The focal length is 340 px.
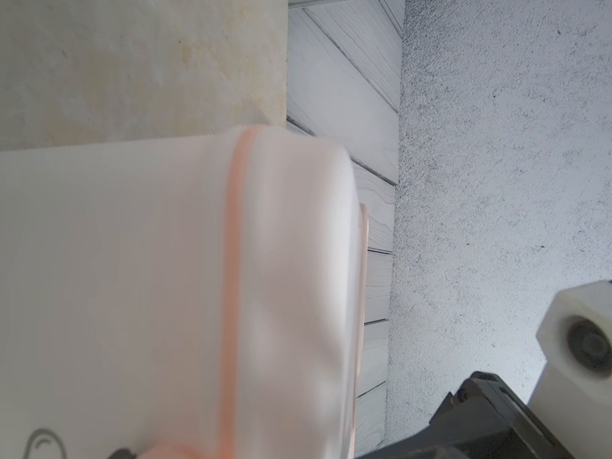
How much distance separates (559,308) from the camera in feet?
0.442

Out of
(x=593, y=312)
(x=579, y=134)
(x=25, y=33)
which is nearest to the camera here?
(x=593, y=312)

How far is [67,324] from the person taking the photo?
91 mm

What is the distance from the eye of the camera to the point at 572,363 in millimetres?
133

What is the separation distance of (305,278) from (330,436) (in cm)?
3.8

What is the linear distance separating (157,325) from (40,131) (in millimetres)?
139

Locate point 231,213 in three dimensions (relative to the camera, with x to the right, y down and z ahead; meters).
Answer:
(-0.017, -0.003, 0.078)

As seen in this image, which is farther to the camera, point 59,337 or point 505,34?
point 505,34

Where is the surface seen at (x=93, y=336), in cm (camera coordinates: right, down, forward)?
(-6.0, 2.8, 8.8)

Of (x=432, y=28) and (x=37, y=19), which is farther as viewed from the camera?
(x=432, y=28)

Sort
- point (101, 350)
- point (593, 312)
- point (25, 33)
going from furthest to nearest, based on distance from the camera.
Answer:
point (25, 33), point (593, 312), point (101, 350)

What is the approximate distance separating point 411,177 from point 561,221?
10.00 inches

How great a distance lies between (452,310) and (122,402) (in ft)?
2.234

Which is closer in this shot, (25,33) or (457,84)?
(25,33)

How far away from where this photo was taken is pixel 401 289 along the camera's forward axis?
0.696 m

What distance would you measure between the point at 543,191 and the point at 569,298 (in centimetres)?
59.9

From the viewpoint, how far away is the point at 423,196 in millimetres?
684

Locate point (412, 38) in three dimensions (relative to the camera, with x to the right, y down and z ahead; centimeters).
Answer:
(19.3, -32.6, 68.5)

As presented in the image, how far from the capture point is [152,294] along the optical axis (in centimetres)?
8.4

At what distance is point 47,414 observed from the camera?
91mm

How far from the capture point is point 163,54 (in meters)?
0.265

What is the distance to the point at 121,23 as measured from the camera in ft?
0.720

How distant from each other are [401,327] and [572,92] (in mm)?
469
